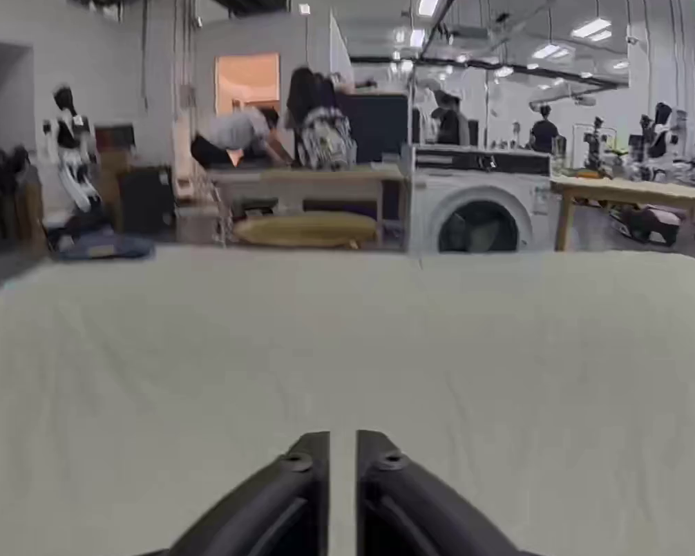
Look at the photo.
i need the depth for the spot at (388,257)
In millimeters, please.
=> roughly 1020 mm
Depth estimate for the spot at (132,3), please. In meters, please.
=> roughly 4.729 m
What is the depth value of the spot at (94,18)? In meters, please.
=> roughly 4.155 m
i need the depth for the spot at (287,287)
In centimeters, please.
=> roughly 80.9 cm
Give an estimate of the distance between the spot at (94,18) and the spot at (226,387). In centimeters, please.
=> roughly 646.3 cm
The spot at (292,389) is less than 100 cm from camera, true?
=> yes
